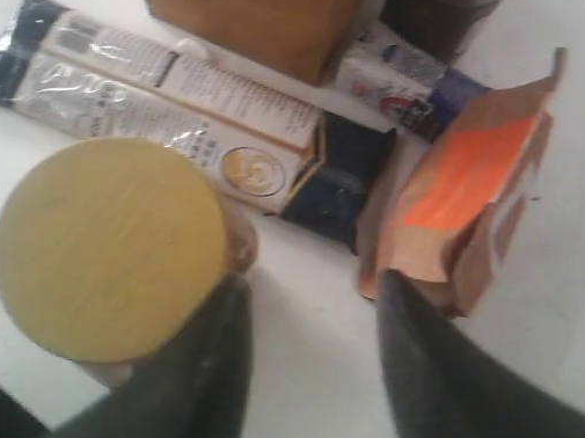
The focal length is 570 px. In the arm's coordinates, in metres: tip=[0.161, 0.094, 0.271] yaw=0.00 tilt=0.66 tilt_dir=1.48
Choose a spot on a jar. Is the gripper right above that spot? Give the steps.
Jar: pixel (107, 241)
Spot straight below the gripper: (265, 336)
Gap right in the picture ≈ -0.071 m
Gap up in the picture ≈ 0.034 m
Picture right, in the arm's axes = (cos(yaw), sin(yaw)) = (cos(0.00), sin(0.00)) = (1.000, 0.000)
Picture up, in the arm's axes = (-sin(yaw), cos(yaw)) = (0.000, 1.000)
Move = gap right × picture right + gap up × picture up = -0.071 × (1.000, 0.000) + 0.034 × (0.000, 1.000) = (-0.071, 0.034) m
Goal = tip + move = (0.161, 0.094) + (-0.071, 0.034) = (0.090, 0.128) m
Distance to move = √((-0.071)² + 0.034²) = 0.079 m
Lined up (within 0.02 m)? 0.079 ≥ 0.02, so no
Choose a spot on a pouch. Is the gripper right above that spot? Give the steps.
Pouch: pixel (473, 184)
Spot straight below the gripper: (265, 336)
Gap right in the picture ≈ 0.087 m
Gap up in the picture ≈ 0.067 m
Picture right, in the arm's axes = (cos(yaw), sin(yaw)) = (cos(0.00), sin(0.00)) = (1.000, 0.000)
Picture up, in the arm's axes = (-sin(yaw), cos(yaw)) = (0.000, 1.000)
Move = gap right × picture right + gap up × picture up = 0.087 × (1.000, 0.000) + 0.067 × (0.000, 1.000) = (0.087, 0.067) m
Goal = tip + move = (0.161, 0.094) + (0.087, 0.067) = (0.248, 0.161) m
Distance to move = √(0.087² + 0.067²) = 0.110 m
Lined up (within 0.02 m)? 0.110 ≥ 0.02, so no
